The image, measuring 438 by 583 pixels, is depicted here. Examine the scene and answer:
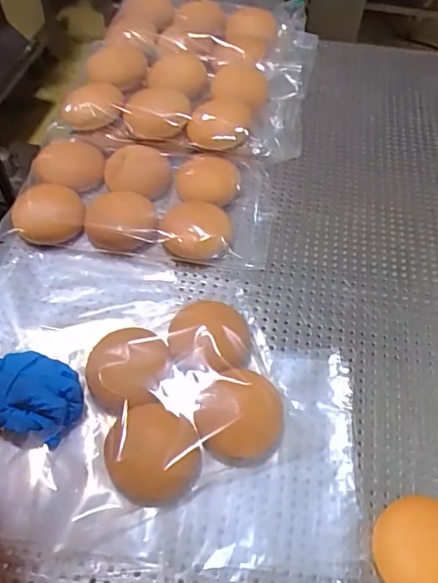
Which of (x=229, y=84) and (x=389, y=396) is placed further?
(x=229, y=84)

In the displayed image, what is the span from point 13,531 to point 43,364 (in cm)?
17.0

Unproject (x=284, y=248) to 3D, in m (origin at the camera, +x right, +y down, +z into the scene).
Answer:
(0.094, -0.062, 0.735)

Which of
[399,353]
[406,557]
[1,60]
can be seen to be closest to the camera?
[406,557]

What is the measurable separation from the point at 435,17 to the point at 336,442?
2.374 metres

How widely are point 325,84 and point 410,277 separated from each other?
473 mm

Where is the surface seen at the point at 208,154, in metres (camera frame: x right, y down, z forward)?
(-0.016, -0.207, 0.784)

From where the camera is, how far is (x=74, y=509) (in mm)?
515

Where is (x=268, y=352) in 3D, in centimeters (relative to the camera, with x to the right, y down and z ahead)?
(6.1, 7.5, 62.4)

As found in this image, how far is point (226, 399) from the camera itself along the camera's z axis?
553 millimetres

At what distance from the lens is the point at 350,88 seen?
0.988 metres

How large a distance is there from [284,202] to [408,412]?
1.190ft

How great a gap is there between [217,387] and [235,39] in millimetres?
653

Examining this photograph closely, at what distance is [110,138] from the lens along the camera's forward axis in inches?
31.11

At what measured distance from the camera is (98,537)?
1.647ft

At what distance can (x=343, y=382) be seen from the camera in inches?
24.09

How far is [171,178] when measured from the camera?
0.772 metres

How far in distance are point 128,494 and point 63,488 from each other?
0.220 feet

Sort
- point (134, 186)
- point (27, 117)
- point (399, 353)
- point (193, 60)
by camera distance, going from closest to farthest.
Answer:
point (399, 353) → point (134, 186) → point (193, 60) → point (27, 117)

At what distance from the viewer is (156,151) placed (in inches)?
30.98

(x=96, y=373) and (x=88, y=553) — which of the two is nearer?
(x=88, y=553)

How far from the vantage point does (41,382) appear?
0.545m

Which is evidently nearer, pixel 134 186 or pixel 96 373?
pixel 96 373
